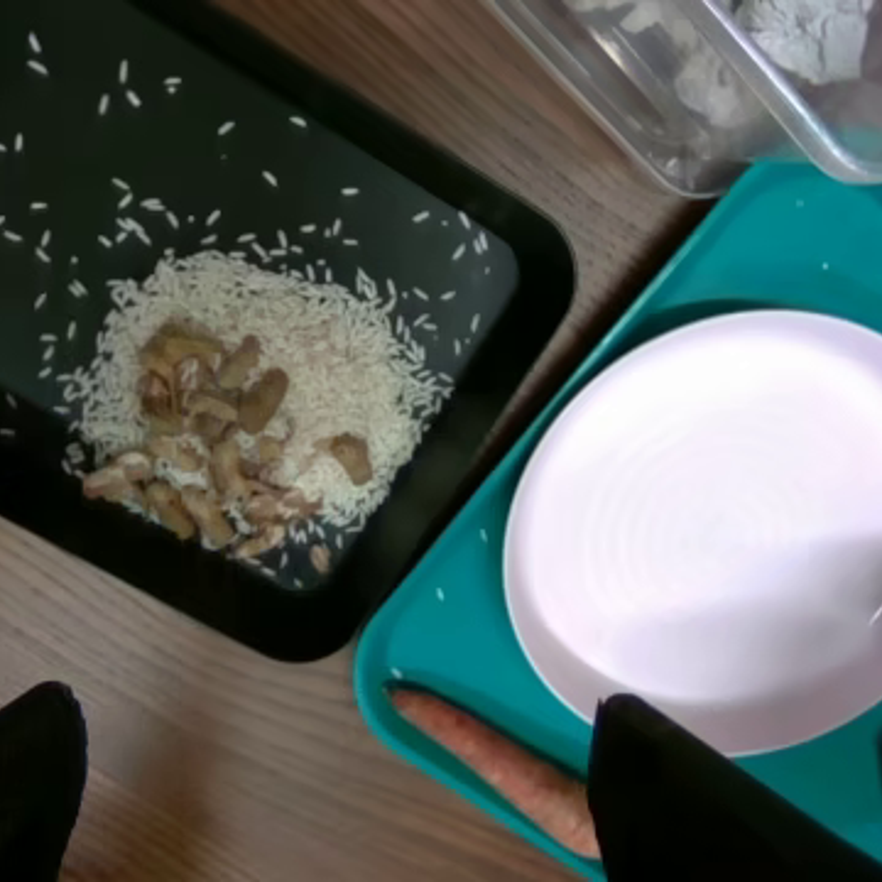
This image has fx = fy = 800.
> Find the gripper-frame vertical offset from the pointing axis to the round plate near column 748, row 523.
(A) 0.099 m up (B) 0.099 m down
B
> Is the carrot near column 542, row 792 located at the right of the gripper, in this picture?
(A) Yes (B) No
A
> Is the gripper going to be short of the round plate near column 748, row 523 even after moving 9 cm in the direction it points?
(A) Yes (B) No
A
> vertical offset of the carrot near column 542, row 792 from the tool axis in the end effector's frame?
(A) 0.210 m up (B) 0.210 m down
B
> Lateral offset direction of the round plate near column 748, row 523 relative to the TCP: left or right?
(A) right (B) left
A
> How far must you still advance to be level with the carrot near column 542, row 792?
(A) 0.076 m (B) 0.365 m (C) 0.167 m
C
